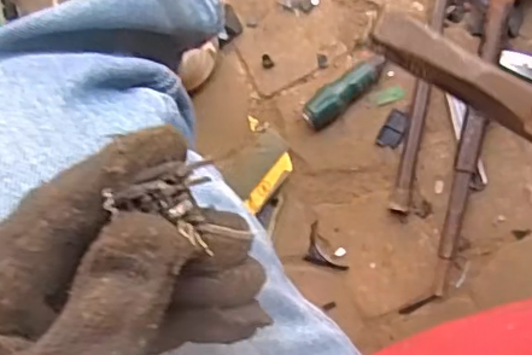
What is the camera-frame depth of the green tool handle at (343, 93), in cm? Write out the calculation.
Opposite edges: (306, 124), (381, 57)
Real size across the view ≈ 10.5 cm
Apparent size = sqrt((381 - 306)^2 + (124 - 57)^2) = 101 px
Focal length ≈ 670 px
Depth = focal length * real size / apparent size = 670 * 10.5 / 101 = 69.7 cm
